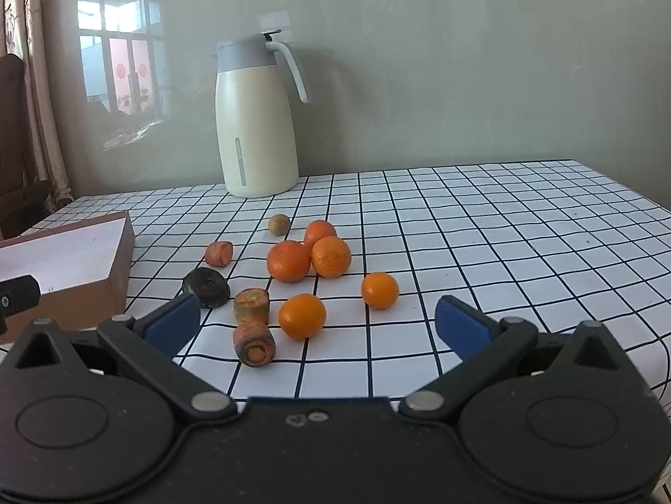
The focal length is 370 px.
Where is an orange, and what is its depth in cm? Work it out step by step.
Location: (302, 315)
Edges: (285, 333), (319, 299)
Apparent size = sqrt((319 - 285)^2 + (333 - 299)^2) = 48 px
Real size: about 3.6 cm
Distance from the camera = focal length * real size / apparent size = 370 * 3.6 / 48 = 27.8 cm
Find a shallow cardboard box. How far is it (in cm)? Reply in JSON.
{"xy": [79, 264], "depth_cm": 41.0}
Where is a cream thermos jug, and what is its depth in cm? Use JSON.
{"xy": [255, 134], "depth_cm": 56.2}
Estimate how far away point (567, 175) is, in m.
0.55
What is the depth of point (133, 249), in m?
0.44
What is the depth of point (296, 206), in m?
0.55
